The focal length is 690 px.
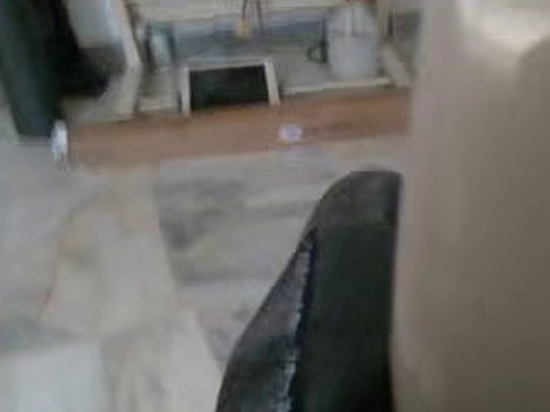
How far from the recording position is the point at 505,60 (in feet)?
0.155

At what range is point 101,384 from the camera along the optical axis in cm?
113.3

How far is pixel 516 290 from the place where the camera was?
0.059 metres

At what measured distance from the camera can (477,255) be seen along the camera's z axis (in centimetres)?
5.7

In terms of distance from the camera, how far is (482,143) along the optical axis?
52 mm

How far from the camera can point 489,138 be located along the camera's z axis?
51mm

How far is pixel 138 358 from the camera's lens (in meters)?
1.166

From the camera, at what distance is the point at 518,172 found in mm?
50
